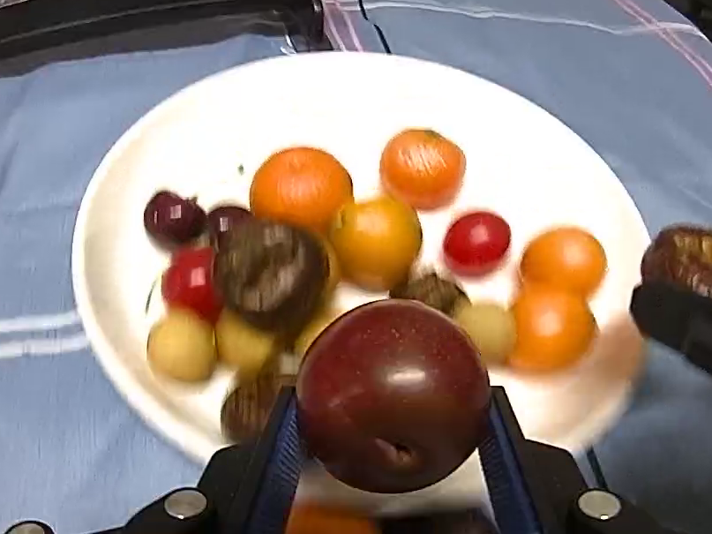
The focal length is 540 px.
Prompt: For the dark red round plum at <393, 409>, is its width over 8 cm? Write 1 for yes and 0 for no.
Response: 0

